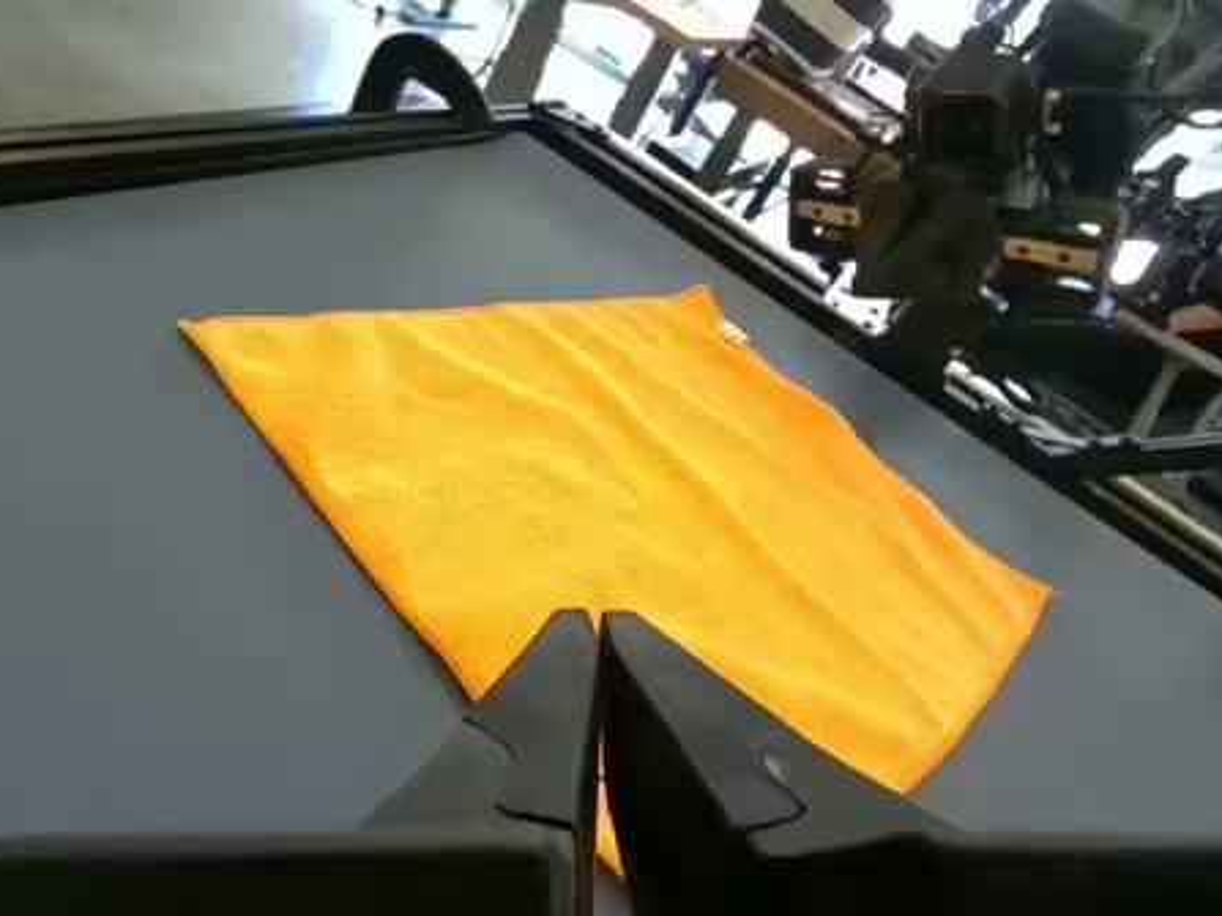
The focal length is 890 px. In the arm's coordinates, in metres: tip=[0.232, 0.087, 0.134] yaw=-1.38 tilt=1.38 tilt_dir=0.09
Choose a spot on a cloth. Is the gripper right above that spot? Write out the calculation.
Cloth: at (556, 455)
Spot straight below the gripper: below the picture
Error right in the picture ≈ 0.059 m
Error up in the picture ≈ 0.256 m
Picture right, in the arm's axes = (cos(yaw), sin(yaw)) = (cos(-1.38), sin(-1.38)) = (0.190, -0.982)
Picture up, in the arm's axes = (-sin(yaw), cos(yaw)) = (0.982, 0.190)
Move = error right * picture right + error up * picture up = 0.059 * (0.190, -0.982) + 0.256 * (0.982, 0.190) = (0.263, -0.009) m
Target = tip + move = (0.232, 0.087) + (0.263, -0.009) = (0.495, 0.078) m
Distance to move = sqrt(0.263^2 + (-0.009)^2) = 0.263 m
Lined up (within 0.02 m)? 0.263 >= 0.02, so no
